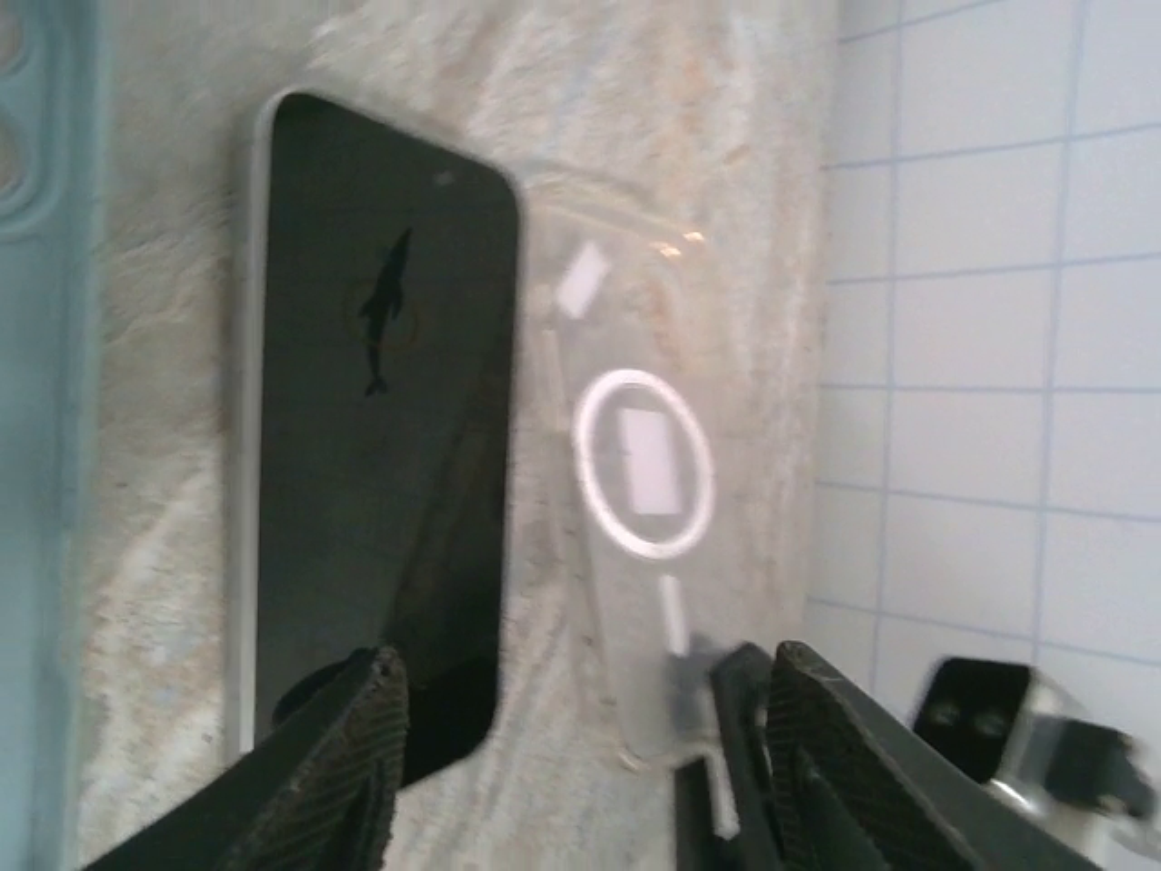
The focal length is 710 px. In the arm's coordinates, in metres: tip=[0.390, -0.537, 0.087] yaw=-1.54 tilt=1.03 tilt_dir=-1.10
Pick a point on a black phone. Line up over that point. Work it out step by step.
Black phone: pixel (376, 336)
Where the gripper would land: (288, 597)
Offset right in the image ≈ 0.020 m
Offset up in the image ≈ 0.048 m
Image right, in the arm's axes = (cos(yaw), sin(yaw)) = (cos(-1.54), sin(-1.54)) = (0.031, -1.000)
Image up, in the arm's axes = (-sin(yaw), cos(yaw)) = (1.000, 0.031)
Move = offset right * image right + offset up * image up = 0.020 * (0.031, -1.000) + 0.048 * (1.000, 0.031) = (0.049, -0.019) m
Goal = tip + move = (0.390, -0.537) + (0.049, -0.019) = (0.439, -0.556) m
Length of the move = sqrt(0.049^2 + (-0.019)^2) = 0.053 m
Lined up to begin with (within 0.02 m)? 0.053 >= 0.02, so no
